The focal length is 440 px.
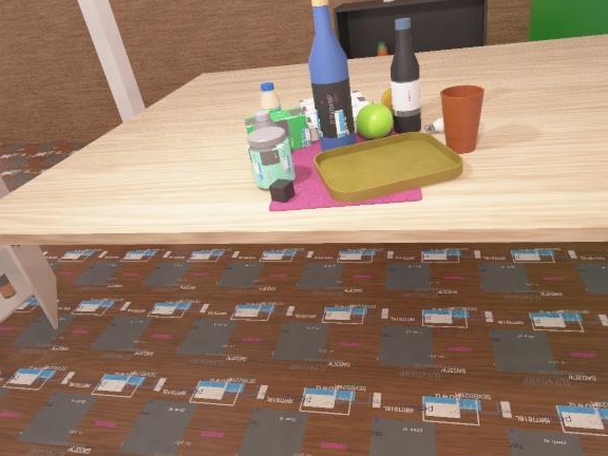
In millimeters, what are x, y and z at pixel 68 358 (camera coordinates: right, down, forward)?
(-932, 512, 1845)

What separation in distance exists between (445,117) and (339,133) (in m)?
0.21

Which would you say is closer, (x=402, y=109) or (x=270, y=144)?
(x=270, y=144)

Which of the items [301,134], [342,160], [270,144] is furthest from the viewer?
[301,134]

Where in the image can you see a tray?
(385, 166)

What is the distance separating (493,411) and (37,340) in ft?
5.93

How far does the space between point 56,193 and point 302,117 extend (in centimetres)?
55.0

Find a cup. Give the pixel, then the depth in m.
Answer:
(461, 116), 0.786 m

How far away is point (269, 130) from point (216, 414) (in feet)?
3.52

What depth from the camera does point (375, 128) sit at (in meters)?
0.91

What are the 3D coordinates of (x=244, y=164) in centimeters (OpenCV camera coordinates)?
(-12.7, -13.9, 95.4)

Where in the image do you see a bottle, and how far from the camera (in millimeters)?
(329,81), 826 millimeters

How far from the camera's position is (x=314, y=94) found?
863 mm

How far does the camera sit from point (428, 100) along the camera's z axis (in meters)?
1.13

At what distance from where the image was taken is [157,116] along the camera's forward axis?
54.34 inches

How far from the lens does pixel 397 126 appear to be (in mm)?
953

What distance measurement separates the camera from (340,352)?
1632mm

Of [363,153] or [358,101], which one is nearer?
[363,153]

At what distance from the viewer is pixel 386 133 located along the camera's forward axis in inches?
36.73

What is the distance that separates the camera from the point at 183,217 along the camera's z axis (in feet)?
2.59
